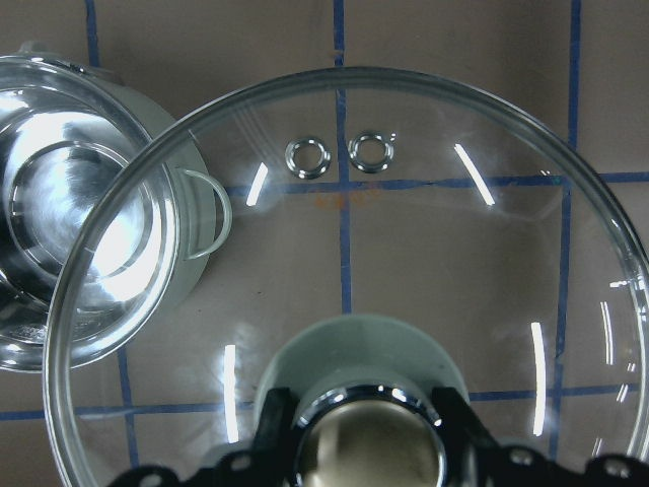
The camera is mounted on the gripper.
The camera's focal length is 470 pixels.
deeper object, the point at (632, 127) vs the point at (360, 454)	point at (632, 127)
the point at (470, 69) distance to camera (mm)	471
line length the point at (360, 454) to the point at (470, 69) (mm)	437
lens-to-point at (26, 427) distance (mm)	515
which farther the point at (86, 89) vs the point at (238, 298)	point at (238, 298)
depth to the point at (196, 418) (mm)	518
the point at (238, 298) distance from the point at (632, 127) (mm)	448
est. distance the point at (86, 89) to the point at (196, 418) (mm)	355
